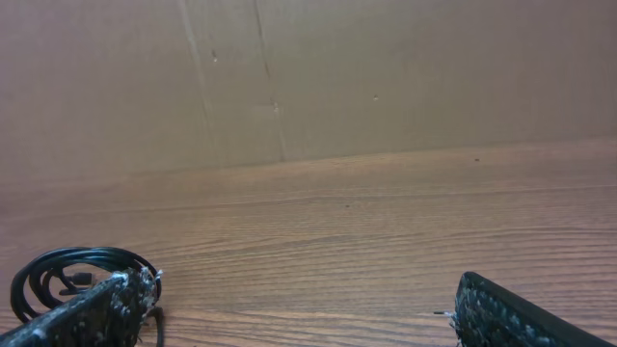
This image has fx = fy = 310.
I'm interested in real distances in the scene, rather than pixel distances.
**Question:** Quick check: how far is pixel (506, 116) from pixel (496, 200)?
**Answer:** About 209 millimetres, straight-line.

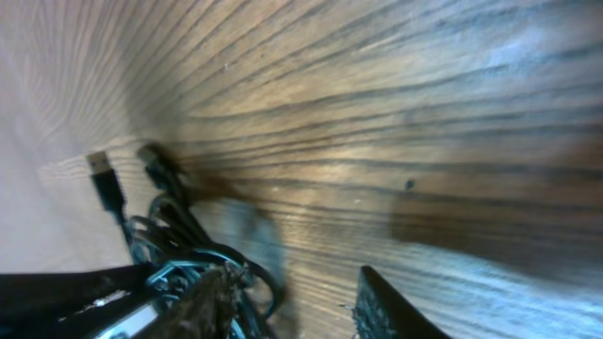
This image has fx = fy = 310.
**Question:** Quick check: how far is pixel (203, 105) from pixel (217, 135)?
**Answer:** About 15 millimetres, straight-line.

